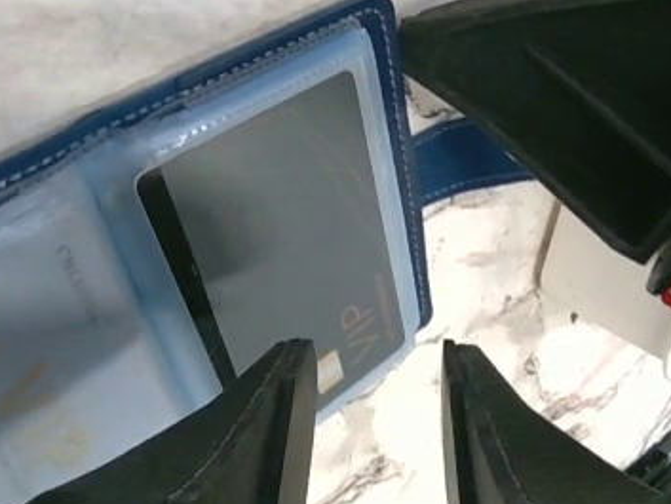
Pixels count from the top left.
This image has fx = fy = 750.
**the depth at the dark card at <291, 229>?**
Roughly 17.2 centimetres

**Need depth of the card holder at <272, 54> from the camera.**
Roughly 16.0 centimetres

